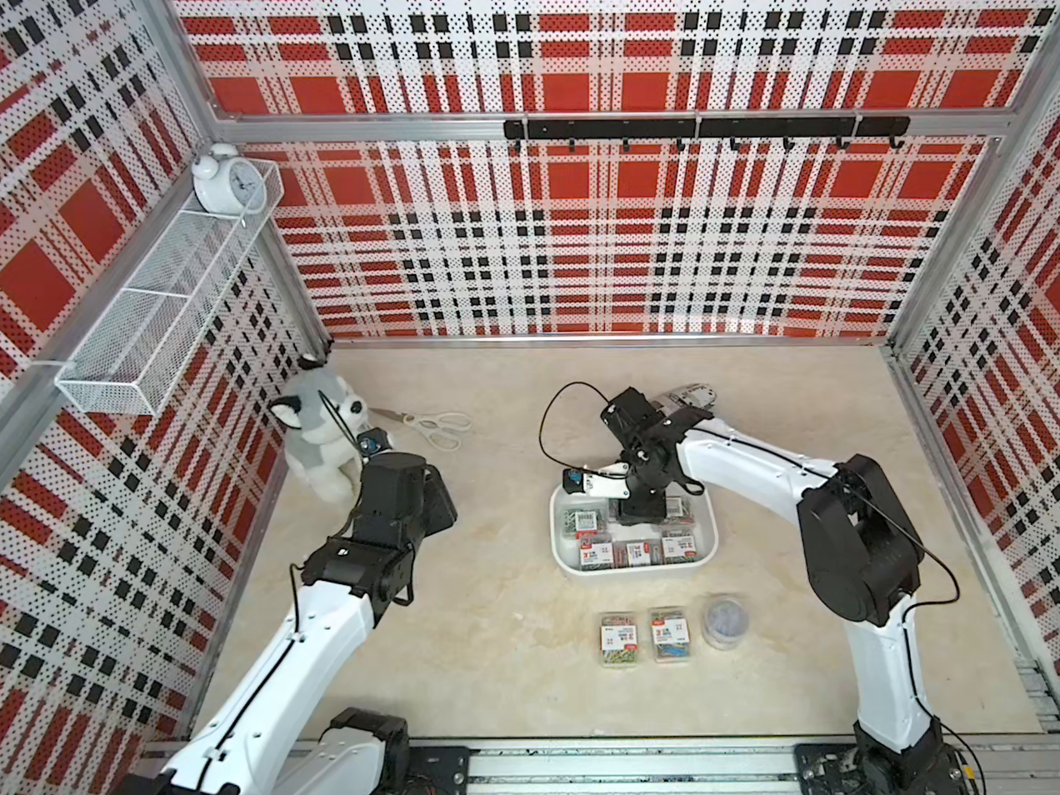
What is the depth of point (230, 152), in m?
0.84
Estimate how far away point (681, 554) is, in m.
0.92
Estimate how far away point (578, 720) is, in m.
0.80
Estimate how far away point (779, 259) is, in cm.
115.7
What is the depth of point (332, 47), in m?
0.84
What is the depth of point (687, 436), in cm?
69.4
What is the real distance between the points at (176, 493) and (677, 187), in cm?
88.9
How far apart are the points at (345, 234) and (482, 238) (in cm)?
24.1
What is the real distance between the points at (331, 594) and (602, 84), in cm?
76.2
